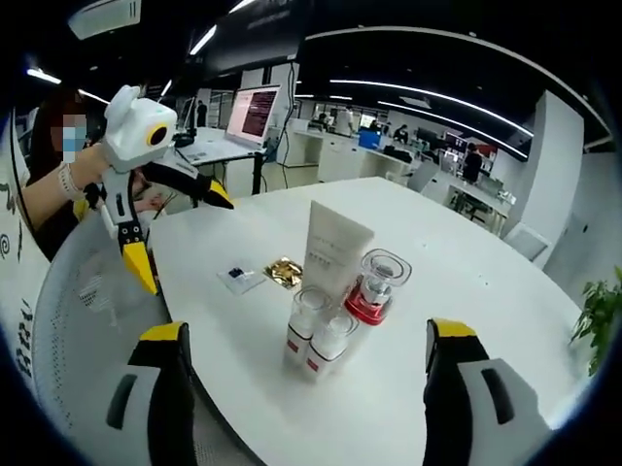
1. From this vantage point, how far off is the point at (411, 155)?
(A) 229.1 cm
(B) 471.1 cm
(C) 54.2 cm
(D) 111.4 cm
A
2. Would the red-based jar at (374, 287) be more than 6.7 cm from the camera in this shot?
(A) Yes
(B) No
A
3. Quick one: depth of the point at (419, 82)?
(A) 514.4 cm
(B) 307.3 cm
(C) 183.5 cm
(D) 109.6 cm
B
